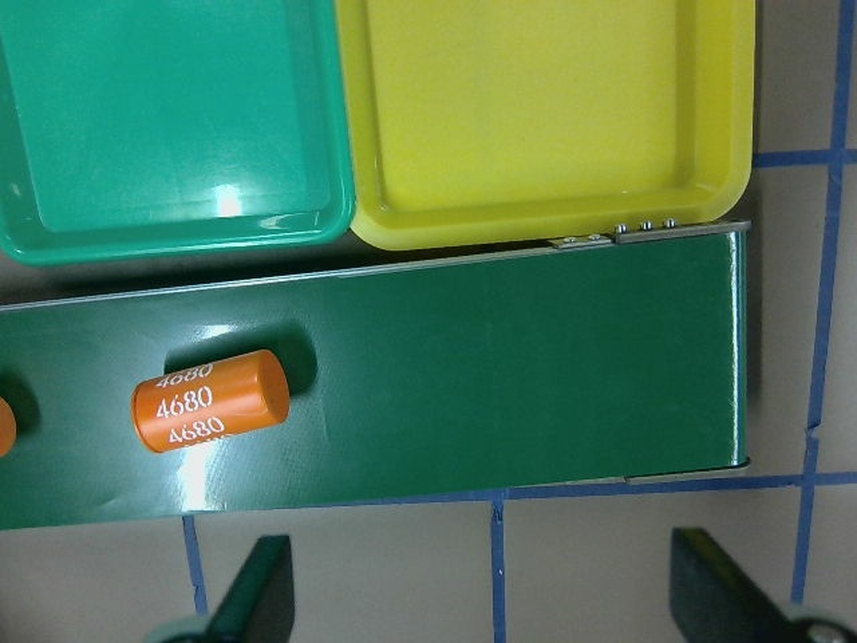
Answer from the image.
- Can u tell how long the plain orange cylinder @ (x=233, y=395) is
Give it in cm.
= 9.1
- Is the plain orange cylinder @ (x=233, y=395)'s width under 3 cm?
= No.
